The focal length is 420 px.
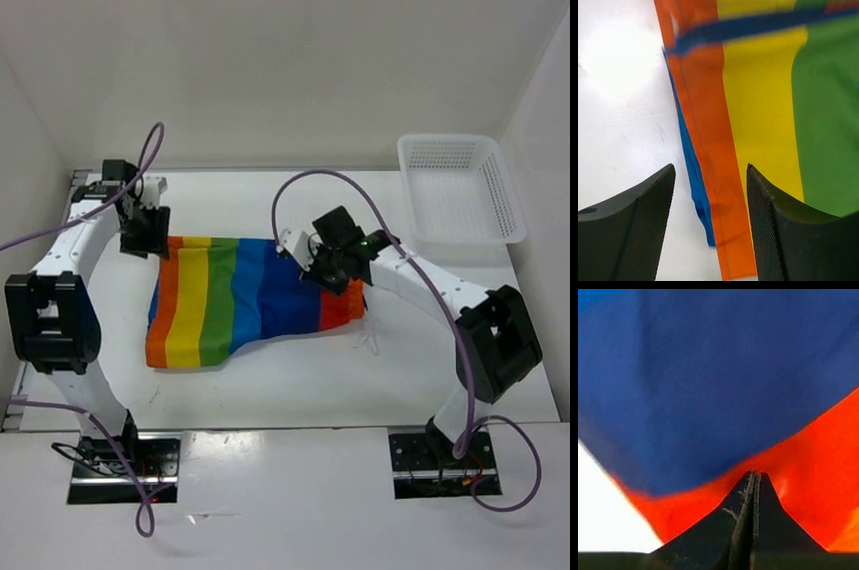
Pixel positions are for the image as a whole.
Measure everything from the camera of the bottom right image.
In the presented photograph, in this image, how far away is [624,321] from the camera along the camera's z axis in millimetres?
205

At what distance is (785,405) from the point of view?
209 mm

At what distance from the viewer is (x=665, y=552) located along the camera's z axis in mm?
82

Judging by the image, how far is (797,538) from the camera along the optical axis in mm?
88

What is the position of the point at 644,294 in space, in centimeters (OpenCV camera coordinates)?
(-3.5, -6.4, 20.3)

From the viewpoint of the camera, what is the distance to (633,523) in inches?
10.32

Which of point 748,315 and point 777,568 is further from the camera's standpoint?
point 748,315

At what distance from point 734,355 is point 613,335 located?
5.8cm

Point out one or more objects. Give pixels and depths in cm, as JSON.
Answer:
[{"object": "shorts", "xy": [743, 335], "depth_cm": 20.4}]

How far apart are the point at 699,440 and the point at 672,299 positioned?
7.0 centimetres

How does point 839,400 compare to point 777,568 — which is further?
point 839,400

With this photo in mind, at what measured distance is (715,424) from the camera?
0.214 metres

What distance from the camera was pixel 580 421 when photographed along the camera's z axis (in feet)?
0.739

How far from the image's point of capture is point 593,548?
267 millimetres

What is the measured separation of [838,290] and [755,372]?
2.24 inches

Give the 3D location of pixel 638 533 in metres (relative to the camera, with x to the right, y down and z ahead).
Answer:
(-0.048, 0.064, 0.265)

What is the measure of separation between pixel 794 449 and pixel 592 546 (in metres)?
0.141
